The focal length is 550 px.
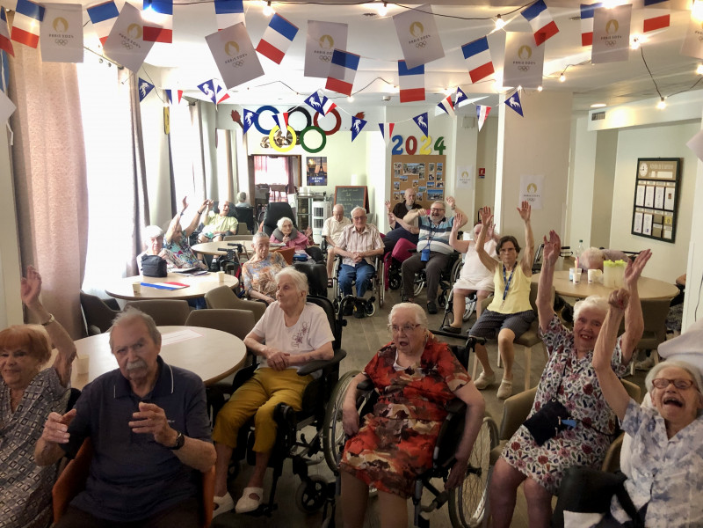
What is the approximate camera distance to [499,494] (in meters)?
2.31

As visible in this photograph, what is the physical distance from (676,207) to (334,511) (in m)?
7.91

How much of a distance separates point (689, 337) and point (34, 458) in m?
2.58

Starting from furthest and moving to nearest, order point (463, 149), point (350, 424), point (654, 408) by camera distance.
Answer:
1. point (463, 149)
2. point (350, 424)
3. point (654, 408)

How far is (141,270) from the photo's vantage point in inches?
196

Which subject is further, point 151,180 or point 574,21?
point 151,180

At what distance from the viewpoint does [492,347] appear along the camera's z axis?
5.39 meters

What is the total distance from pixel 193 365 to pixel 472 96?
6504 millimetres

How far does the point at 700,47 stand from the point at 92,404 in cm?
397

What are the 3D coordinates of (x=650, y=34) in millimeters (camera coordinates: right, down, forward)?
(2388, -1827, 4406)

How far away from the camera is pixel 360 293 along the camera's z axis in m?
6.65

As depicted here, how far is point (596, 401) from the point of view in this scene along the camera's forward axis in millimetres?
2301

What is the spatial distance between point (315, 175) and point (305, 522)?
32.9 ft

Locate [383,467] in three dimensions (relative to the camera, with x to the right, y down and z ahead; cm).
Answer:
(13, 83, 225)

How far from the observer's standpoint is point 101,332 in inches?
157

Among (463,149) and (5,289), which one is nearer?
(5,289)

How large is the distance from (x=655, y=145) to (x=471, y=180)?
305 cm

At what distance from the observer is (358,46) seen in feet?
17.7

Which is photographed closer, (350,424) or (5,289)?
(350,424)

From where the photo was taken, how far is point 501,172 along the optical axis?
6.95 metres

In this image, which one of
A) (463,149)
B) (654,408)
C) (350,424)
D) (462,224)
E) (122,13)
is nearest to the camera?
(654,408)

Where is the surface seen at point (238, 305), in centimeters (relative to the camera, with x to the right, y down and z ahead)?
(-81, 30, 396)

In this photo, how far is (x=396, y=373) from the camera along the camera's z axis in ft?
8.39
